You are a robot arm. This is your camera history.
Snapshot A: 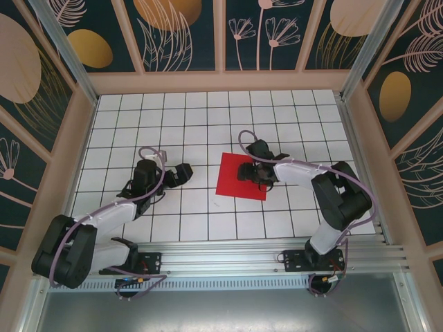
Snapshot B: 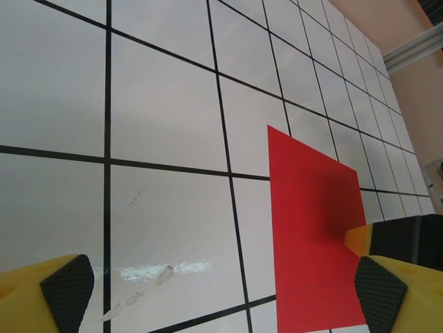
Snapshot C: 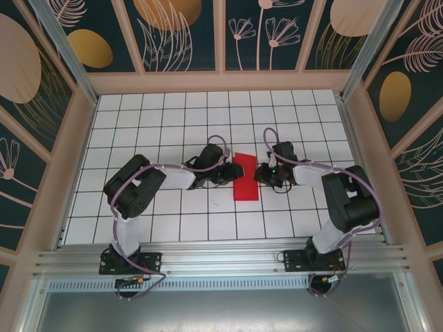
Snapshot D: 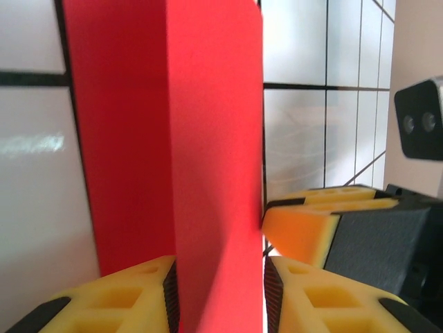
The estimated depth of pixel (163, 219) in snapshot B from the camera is 0.177 metres.
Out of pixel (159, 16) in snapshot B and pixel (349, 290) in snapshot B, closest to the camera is pixel (159, 16) in snapshot B.
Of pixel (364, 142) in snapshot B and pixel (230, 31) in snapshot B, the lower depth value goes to pixel (230, 31) in snapshot B.
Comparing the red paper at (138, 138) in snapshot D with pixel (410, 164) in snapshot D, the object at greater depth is pixel (410, 164) in snapshot D.
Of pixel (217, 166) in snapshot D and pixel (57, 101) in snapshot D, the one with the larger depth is pixel (217, 166) in snapshot D.
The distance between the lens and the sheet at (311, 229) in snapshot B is 0.278 metres.
